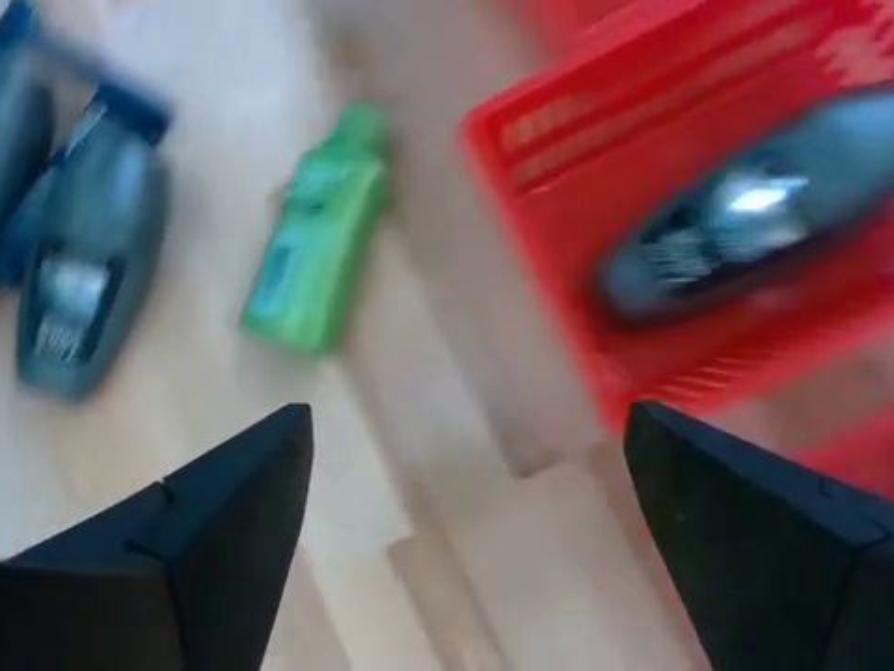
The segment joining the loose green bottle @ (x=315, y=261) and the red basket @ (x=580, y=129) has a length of 10.7cm.
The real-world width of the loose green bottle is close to 3.6cm.
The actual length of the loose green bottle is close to 10.0cm.
